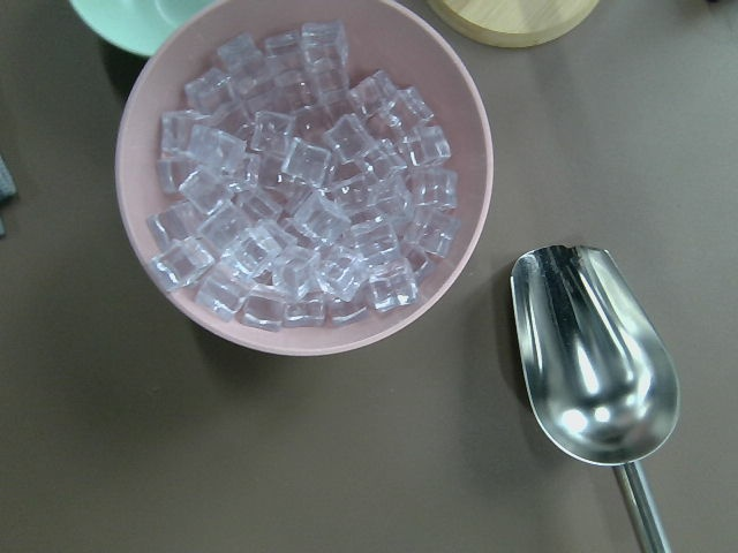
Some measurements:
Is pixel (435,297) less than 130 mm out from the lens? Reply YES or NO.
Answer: NO
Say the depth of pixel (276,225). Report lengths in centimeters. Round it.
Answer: 33
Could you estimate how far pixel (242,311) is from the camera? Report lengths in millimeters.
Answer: 303
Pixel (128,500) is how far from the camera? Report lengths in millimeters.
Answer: 373
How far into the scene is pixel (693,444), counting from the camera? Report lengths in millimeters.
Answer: 390
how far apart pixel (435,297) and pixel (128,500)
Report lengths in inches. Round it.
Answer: 10
